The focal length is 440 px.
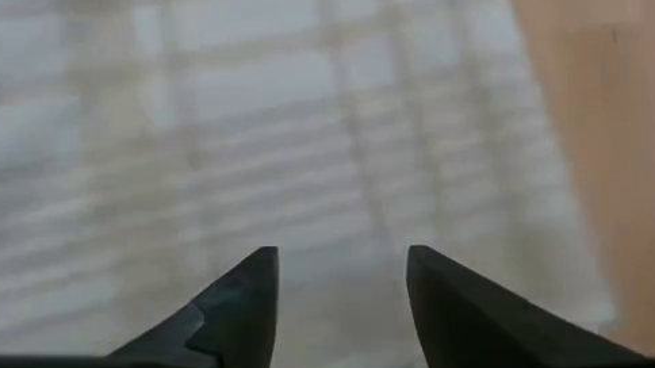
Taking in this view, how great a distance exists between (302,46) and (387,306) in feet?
0.275

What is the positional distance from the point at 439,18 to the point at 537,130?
0.050 m

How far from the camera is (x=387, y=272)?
13.4 centimetres

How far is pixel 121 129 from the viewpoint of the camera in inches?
4.81

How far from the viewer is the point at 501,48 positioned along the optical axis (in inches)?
6.05

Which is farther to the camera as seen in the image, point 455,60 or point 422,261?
point 455,60

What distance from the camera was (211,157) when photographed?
127 millimetres

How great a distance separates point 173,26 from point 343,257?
0.085 metres

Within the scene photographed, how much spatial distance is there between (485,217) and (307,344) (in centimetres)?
6.9

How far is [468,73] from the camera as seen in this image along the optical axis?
0.149 meters

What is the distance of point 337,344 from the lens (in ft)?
0.417

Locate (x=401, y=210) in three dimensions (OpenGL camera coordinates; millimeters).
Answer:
(23, -8, -137)

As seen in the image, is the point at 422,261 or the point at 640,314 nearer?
the point at 422,261

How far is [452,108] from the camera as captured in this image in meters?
0.146

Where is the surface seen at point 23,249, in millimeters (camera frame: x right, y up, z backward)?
(-81, -18, -112)

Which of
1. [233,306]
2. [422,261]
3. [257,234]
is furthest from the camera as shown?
[257,234]

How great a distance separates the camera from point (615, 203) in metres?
0.155

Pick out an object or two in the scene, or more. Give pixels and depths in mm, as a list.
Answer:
- cloth [210,130]: 128 mm
